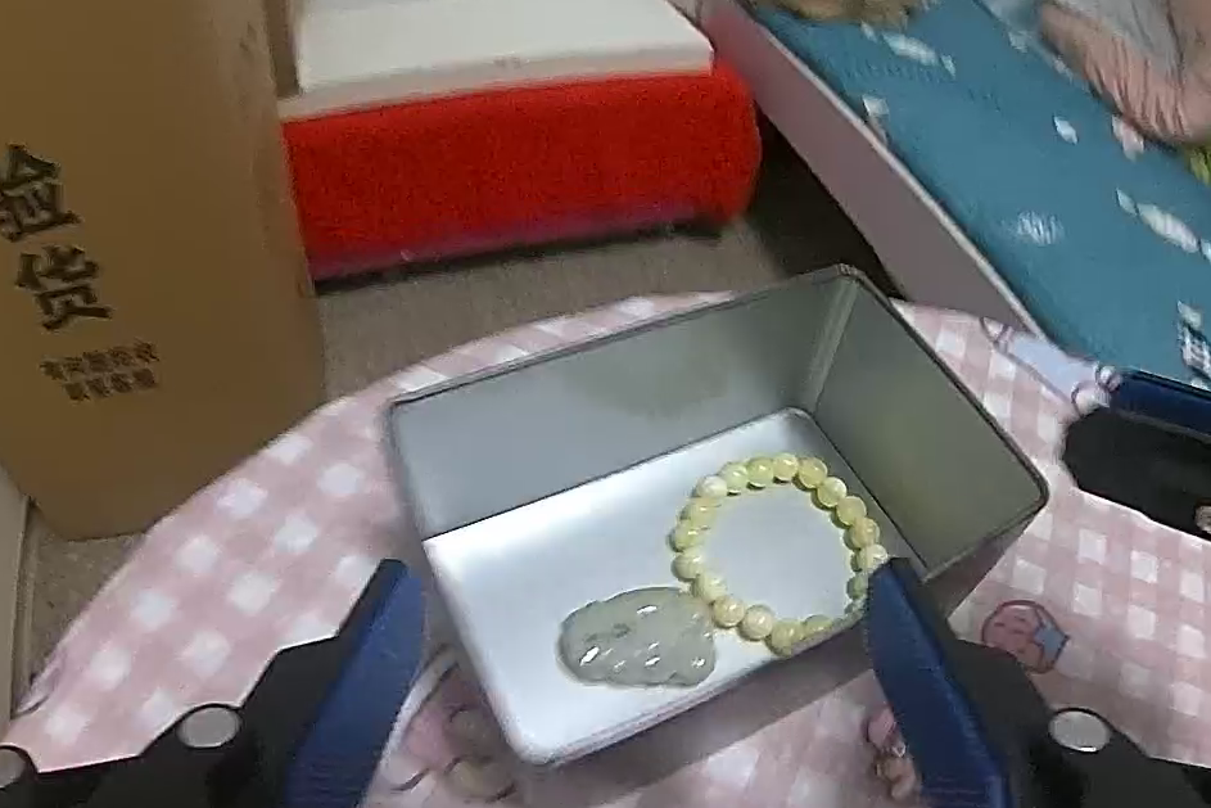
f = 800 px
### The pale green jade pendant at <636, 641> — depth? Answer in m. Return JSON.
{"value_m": 0.212}

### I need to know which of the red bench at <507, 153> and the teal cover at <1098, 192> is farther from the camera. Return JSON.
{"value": "red bench"}

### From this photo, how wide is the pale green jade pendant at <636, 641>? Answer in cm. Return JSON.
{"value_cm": 2.9}

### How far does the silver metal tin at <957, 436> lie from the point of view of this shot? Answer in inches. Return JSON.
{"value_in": 8.3}

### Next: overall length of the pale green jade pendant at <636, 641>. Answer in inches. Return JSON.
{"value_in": 1.7}

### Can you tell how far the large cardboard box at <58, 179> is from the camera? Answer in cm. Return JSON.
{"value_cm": 57.4}

